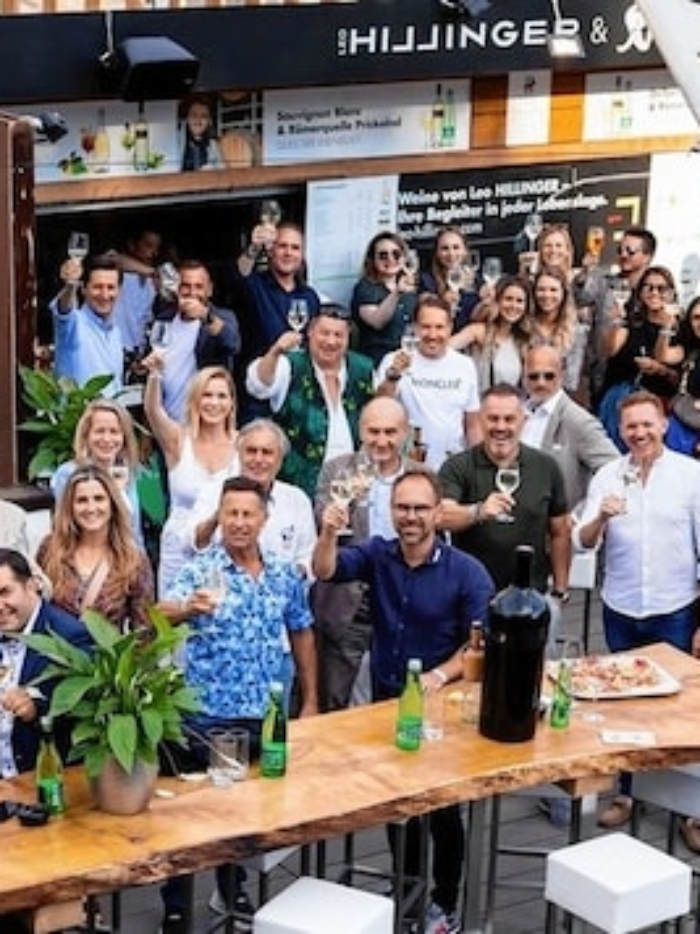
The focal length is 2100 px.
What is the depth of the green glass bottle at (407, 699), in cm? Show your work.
Opposite edges: (410, 660), (409, 751)
Actual size ≈ 29.3 cm
Size in the image = √((410 − 409)² + (751 − 660)²) = 91 px
Depth = focal length × actual size ÷ size in the image = 2100 × 29.3 ÷ 91 = 676.2 cm
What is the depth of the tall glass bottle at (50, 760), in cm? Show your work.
Opposite edges: (46, 715), (53, 816)
Actual size ≈ 29.4 cm
Size in the image = √((53 − 46)² + (816 − 715)²) = 101 px
Depth = focal length × actual size ÷ size in the image = 2100 × 29.4 ÷ 101 = 611.3 cm
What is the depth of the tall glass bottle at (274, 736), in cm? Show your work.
Opposite edges: (274, 683), (273, 778)
Actual size ≈ 29.4 cm
Size in the image = √((274 − 273)² + (778 − 683)²) = 95 px
Depth = focal length × actual size ÷ size in the image = 2100 × 29.4 ÷ 95 = 649.9 cm
